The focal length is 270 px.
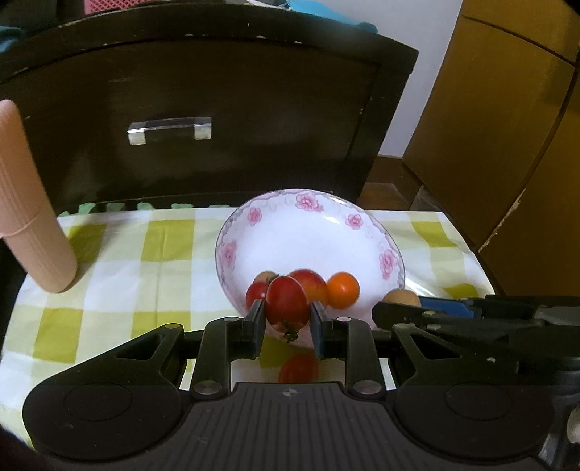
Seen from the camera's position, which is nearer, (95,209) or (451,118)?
(95,209)

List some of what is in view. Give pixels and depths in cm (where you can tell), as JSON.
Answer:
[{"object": "pink ribbed cylinder", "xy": [28, 214]}, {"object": "wooden wardrobe", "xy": [508, 144], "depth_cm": 49.2}, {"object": "red tomato", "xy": [288, 305], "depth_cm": 14.3}, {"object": "checked tablecloth", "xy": [120, 261], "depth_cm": 24.7}, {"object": "metal handle", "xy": [203, 129], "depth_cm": 25.6}, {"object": "white flowered bowl", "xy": [311, 232], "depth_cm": 30.7}]

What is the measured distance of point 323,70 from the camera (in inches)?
9.96

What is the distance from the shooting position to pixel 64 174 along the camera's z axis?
246 millimetres

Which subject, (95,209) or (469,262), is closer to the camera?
(95,209)

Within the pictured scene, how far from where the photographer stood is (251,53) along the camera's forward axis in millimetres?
221

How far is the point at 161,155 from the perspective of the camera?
281mm

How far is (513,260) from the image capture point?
52.1 centimetres

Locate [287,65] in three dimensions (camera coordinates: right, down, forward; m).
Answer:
(-0.002, -0.190, 0.240)

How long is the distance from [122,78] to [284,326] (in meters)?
0.27

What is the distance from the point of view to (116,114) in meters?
0.22

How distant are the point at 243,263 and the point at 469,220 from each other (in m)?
0.70

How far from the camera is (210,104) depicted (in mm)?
253

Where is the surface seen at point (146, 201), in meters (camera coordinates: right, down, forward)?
(-0.181, -0.056, 0.308)

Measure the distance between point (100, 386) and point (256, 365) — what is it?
17.3cm

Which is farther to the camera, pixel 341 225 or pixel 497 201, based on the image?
pixel 497 201

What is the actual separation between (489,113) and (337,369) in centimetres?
75.3

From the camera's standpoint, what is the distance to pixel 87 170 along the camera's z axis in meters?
0.26
